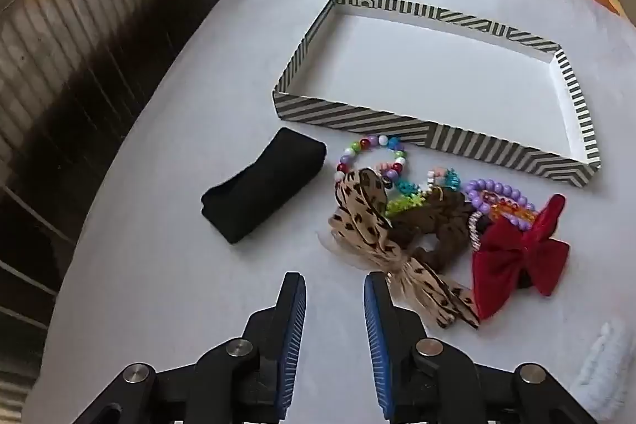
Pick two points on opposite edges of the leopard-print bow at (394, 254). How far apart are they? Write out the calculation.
True size: about 12.9 cm
Opposite edges: (337, 182), (449, 324)
Apparent size = sqrt((449 - 337)^2 + (324 - 182)^2) = 181 px
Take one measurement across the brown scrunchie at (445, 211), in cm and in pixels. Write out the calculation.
True size: about 5.0 cm
Opposite edges: (417, 207), (461, 254)
Apparent size = sqrt((461 - 417)^2 + (254 - 207)^2) = 64 px
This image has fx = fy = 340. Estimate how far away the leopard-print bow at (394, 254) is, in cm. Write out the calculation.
Depth = focal length * true size / apparent size = 340 * 12.9 / 181 = 24.2 cm
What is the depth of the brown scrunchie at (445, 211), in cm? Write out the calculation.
Depth = focal length * true size / apparent size = 340 * 5.0 / 64 = 26.6 cm
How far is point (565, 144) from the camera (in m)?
0.333
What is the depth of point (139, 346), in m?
0.210
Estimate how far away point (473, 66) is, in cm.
42.0
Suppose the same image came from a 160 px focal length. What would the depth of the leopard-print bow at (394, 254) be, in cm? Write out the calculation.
Depth = focal length * true size / apparent size = 160 * 12.9 / 181 = 11.4 cm
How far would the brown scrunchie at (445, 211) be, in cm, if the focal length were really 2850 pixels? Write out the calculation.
Depth = focal length * true size / apparent size = 2850 * 5.0 / 64 = 222.7 cm
